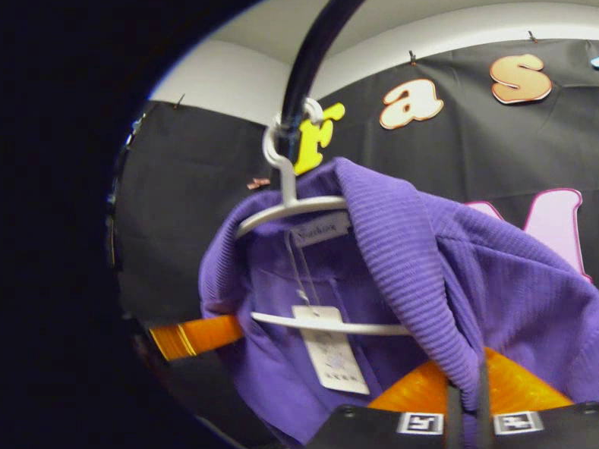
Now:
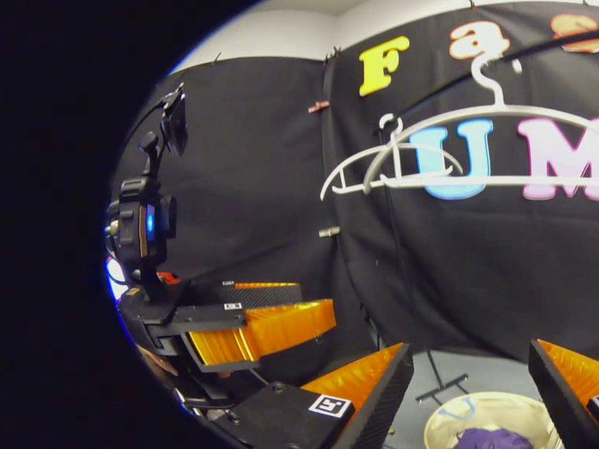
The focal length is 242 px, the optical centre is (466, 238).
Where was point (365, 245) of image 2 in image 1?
hidden
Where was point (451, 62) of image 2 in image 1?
[380, 134]
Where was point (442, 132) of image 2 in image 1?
hidden
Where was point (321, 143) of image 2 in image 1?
hidden
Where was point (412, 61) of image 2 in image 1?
[345, 133]
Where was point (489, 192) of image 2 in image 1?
hidden
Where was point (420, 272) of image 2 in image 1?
hidden
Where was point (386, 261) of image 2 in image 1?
hidden
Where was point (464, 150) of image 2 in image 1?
hidden
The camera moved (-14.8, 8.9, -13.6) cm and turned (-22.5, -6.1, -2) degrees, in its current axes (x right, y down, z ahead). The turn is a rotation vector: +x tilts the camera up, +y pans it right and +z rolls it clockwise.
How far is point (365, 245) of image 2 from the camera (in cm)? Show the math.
In image 1: hidden, so can't triangulate
Depth ≈ 110.3 cm
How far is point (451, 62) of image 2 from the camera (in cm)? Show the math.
In image 1: (380, 134)
Lens distortion: too large to triangulate
Depth ≈ 67.2 cm
